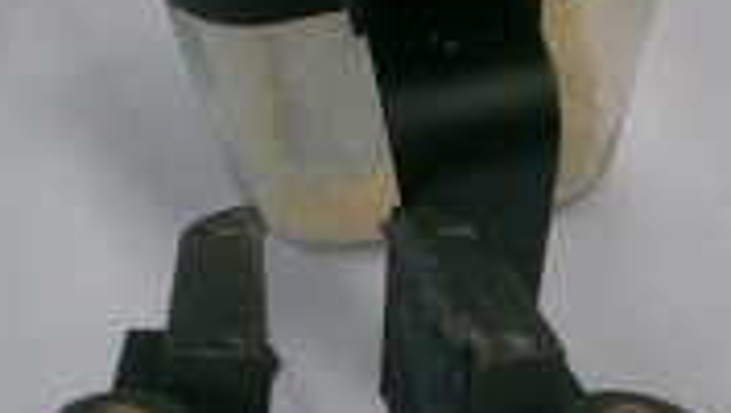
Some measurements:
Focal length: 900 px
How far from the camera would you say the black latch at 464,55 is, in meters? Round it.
about 0.10 metres
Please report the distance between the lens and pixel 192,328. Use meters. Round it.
about 0.08 metres
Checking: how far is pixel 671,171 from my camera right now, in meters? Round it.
about 0.18 metres
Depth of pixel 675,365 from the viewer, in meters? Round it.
about 0.16 metres
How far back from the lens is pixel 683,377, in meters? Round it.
about 0.16 metres
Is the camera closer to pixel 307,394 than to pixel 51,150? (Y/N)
Y
